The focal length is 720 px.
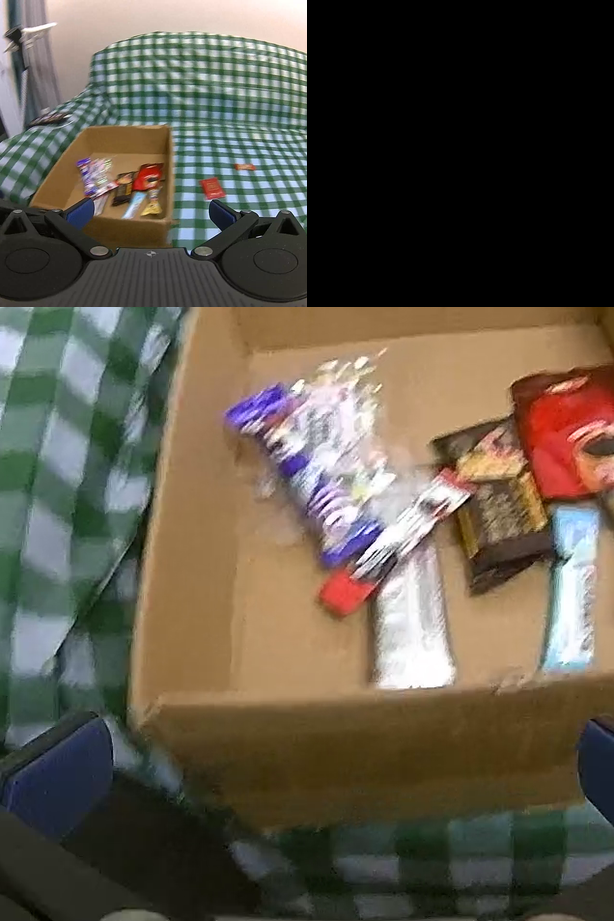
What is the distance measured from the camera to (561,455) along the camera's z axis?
390 mm

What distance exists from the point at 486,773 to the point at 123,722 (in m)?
0.18

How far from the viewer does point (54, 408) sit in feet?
1.18

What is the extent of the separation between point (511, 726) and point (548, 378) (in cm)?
27.6

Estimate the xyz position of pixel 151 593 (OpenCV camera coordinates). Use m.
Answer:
(-0.062, -0.008, 0.283)

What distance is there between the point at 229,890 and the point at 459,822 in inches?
5.19

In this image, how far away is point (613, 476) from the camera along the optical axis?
1.207 feet

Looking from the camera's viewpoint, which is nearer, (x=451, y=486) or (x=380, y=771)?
(x=380, y=771)

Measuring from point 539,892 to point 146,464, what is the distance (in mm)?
343

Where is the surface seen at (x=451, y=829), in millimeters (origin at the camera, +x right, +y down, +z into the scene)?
(70, 108, 342)

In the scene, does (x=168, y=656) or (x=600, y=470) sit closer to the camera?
(x=168, y=656)

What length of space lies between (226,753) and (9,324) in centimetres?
28.5

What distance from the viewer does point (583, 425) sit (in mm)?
393

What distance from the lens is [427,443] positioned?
1.423 ft

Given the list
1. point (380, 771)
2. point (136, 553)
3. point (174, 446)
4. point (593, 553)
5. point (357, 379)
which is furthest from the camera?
point (357, 379)

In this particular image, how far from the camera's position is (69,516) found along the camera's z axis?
0.36 metres

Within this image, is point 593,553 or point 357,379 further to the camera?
point 357,379

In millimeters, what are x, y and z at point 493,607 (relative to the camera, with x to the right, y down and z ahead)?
(96, -3, 364)

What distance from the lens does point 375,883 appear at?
0.37 m

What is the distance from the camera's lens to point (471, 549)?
37.2 cm

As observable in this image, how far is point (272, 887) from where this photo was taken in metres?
0.40

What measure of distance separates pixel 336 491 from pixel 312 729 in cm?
16.3

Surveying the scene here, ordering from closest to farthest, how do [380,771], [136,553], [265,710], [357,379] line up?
[265,710]
[380,771]
[136,553]
[357,379]
